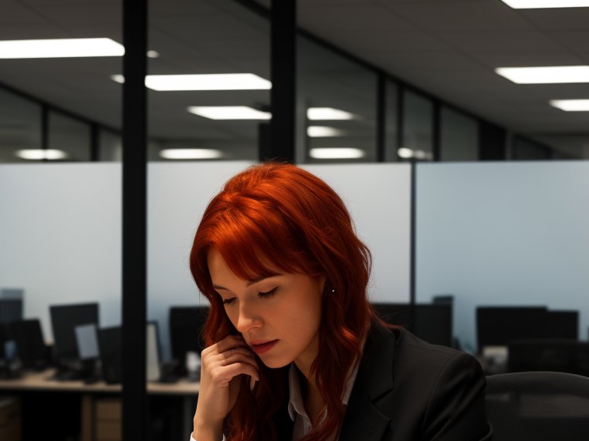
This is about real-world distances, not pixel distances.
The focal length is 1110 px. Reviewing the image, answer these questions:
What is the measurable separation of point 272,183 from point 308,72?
343 cm

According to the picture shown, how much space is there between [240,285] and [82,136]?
3442 mm

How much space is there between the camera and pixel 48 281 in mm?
4707

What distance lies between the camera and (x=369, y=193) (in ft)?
14.3

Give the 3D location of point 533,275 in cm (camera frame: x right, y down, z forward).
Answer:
(94, 22, 438)

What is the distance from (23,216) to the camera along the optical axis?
15.1 feet

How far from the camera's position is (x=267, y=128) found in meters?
4.28

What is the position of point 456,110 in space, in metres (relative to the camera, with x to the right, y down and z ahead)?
(0.84, -0.57, 5.81)

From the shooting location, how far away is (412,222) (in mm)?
4379

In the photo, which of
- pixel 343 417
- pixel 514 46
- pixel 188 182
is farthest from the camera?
pixel 514 46

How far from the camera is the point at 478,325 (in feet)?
14.6

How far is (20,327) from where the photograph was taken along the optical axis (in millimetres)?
5025

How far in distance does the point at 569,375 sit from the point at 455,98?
12.3 feet

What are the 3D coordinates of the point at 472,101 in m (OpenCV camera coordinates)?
(0.90, -0.61, 5.71)

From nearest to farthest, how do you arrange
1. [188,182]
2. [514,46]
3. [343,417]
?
1. [343,417]
2. [188,182]
3. [514,46]

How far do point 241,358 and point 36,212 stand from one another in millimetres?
3036

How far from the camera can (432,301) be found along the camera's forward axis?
438cm

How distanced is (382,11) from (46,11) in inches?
58.5

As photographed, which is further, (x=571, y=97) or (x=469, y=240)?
(x=571, y=97)

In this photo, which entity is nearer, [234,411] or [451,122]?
[234,411]

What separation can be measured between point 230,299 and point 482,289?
2.85m

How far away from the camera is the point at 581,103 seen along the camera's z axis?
200 inches

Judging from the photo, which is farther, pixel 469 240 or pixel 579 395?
pixel 469 240
